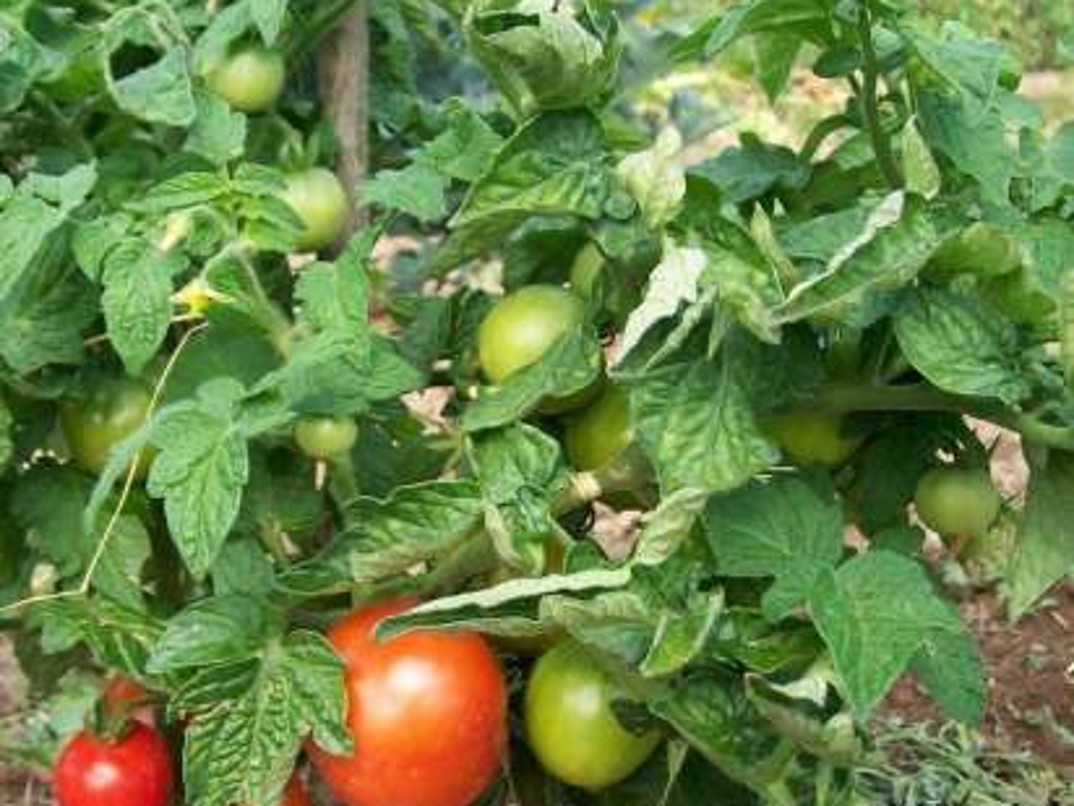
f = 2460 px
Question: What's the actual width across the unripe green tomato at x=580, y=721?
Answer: 49 millimeters

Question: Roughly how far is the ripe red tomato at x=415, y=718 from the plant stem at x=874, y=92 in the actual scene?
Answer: 261 millimeters

